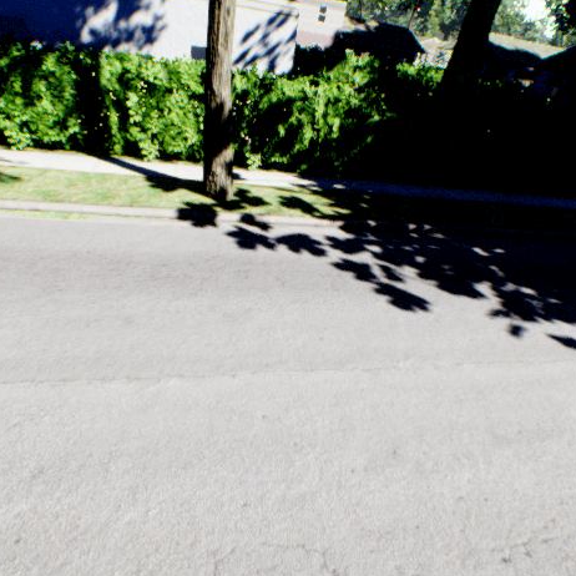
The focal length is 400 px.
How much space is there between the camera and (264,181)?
1036 cm

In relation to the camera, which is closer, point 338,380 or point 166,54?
point 338,380

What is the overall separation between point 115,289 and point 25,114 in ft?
21.7

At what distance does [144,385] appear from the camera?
13.3 ft

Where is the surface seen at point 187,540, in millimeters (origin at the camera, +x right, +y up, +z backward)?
(-755, -1897, -2805)

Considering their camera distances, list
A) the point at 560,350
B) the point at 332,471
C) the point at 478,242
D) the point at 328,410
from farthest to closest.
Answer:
1. the point at 478,242
2. the point at 560,350
3. the point at 328,410
4. the point at 332,471

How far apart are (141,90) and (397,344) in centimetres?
933

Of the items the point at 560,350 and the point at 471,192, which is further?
the point at 471,192

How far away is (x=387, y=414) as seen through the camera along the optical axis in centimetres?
421

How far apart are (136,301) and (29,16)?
10.2 m

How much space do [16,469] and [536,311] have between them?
745cm

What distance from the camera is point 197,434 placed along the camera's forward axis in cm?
364

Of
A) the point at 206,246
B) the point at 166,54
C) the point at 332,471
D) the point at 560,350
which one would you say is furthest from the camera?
the point at 166,54

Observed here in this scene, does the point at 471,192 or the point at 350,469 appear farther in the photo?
the point at 471,192

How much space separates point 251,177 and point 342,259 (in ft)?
14.1

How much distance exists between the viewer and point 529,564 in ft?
9.93

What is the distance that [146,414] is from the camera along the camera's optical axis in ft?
12.3

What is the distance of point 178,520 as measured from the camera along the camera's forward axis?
2923mm

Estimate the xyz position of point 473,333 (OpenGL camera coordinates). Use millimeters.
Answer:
(2723, -690, -5862)

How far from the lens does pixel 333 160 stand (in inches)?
445

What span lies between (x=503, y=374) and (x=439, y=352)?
2.70 feet

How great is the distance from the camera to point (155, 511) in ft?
9.69

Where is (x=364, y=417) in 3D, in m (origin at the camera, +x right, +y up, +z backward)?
(0.81, -1.38, -4.13)
